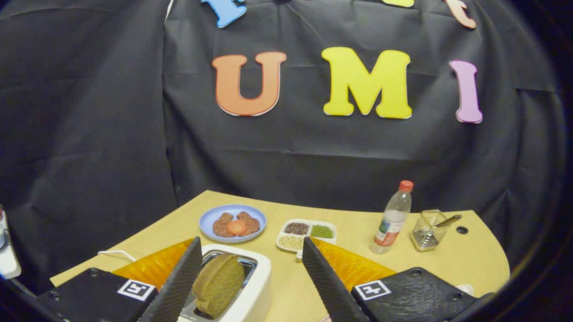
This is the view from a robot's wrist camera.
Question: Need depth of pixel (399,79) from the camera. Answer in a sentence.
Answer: It's 688 mm away.

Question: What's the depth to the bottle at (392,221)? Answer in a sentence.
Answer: Its depth is about 442 mm.

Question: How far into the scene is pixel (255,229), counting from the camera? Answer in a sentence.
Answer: I'd say 563 mm.

